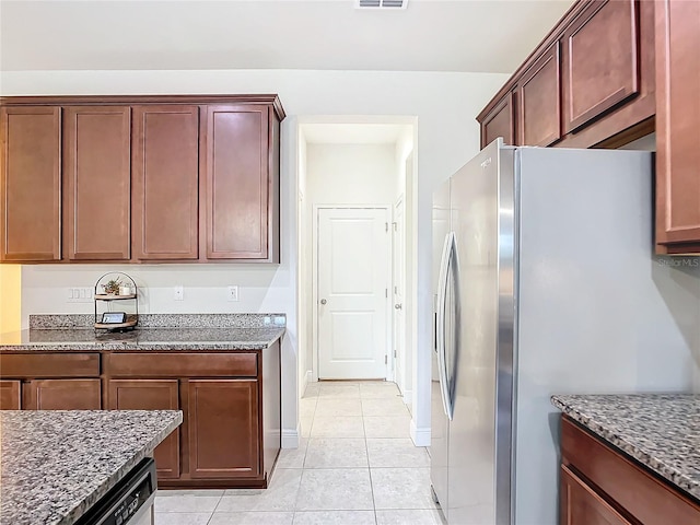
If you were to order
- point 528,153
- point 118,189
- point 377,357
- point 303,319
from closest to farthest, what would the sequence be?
point 528,153 → point 118,189 → point 303,319 → point 377,357

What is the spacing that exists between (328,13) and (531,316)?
1.97m

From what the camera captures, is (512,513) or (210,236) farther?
(210,236)

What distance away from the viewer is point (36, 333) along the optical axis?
2.78 metres

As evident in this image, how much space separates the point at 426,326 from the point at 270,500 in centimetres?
149

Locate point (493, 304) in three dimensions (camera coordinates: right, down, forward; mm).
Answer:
(508, 149, 1453)

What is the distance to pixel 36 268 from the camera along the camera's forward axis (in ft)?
9.78

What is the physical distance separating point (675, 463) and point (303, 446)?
250 cm

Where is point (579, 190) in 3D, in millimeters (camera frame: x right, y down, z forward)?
(793, -248, 1422)

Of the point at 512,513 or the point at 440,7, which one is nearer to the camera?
the point at 512,513

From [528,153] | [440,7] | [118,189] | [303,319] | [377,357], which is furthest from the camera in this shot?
[377,357]

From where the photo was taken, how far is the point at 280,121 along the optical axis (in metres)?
2.98

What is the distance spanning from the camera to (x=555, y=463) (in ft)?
4.65

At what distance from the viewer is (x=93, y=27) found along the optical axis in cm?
246

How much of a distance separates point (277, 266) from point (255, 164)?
2.45ft

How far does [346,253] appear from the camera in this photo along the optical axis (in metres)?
4.65

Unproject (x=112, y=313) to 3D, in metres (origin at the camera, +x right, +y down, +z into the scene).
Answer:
(-1.61, 0.34, 2.79)

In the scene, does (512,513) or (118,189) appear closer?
(512,513)

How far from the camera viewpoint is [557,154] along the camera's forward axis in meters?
1.42

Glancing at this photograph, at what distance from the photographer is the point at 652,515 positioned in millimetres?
993

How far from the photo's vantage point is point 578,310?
1.42 meters

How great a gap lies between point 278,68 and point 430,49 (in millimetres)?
1081

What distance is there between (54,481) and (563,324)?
4.84ft
